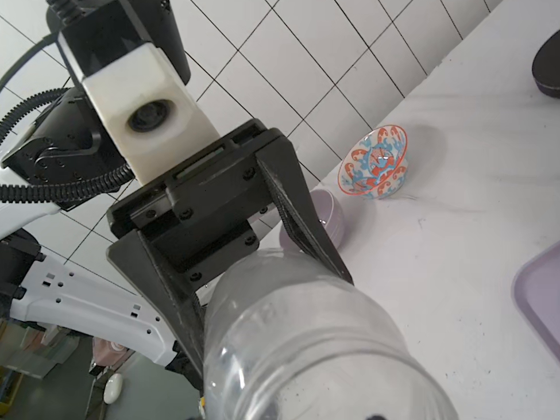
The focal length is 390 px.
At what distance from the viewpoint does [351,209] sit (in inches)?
25.36

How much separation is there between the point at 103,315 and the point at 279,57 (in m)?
0.469

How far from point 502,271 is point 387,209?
0.651 feet

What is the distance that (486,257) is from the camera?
1.403 feet

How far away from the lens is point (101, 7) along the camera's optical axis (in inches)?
6.08

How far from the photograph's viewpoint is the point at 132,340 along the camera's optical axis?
0.481m

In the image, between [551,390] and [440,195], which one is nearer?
[551,390]

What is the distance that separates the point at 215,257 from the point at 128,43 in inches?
4.82

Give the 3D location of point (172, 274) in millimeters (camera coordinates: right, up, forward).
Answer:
(-59, -33, 211)

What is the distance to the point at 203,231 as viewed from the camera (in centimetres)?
22.7

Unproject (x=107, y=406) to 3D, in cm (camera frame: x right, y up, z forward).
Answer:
(-39.9, -42.4, 88.4)

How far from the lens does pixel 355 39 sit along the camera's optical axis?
26.83 inches

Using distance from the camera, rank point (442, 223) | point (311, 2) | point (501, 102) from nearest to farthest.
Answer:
point (442, 223) → point (501, 102) → point (311, 2)

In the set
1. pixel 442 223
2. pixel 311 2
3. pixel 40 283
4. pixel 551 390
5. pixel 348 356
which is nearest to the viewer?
pixel 348 356

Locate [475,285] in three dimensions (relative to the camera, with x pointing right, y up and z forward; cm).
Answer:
(21.5, -7.8, 41.9)

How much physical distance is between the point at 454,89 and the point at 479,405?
0.451m

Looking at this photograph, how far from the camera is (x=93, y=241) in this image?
0.769 meters

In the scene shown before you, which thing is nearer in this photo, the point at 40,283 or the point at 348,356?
the point at 348,356

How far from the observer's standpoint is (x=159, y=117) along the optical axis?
163mm

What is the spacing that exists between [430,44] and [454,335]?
1.705 feet

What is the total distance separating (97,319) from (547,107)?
59.8cm

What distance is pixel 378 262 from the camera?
0.538 m

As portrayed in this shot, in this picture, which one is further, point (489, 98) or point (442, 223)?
point (489, 98)
